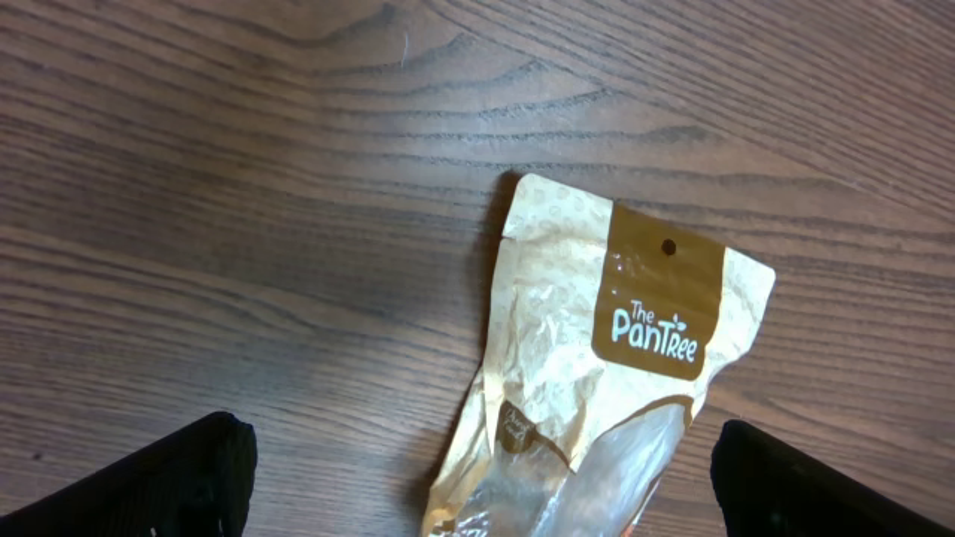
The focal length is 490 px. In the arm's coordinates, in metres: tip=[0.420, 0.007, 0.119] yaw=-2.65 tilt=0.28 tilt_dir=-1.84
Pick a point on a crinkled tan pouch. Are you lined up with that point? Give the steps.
Crinkled tan pouch: pixel (628, 300)
Going straight down, the gripper lands at: (420, 275)
Offset right in the image ≈ 0.084 m
Offset up in the image ≈ -0.005 m
Image right, in the arm's axes = (cos(yaw), sin(yaw)) = (cos(-2.65), sin(-2.65)) = (-0.882, -0.472)
Image up, in the arm's axes = (-sin(yaw), cos(yaw)) = (0.472, -0.882)
Move = offset right · image right + offset up · image up = 0.084 · (-0.882, -0.472) + (-0.005) · (0.472, -0.882) = (-0.076, -0.035) m
New position = tip + move = (0.420, 0.007) + (-0.076, -0.035) = (0.344, -0.028) m
Distance to move = √((-0.076)² + (-0.035)²) = 0.084 m
Lined up (within 0.02 m)? 0.084 ≥ 0.02, so no
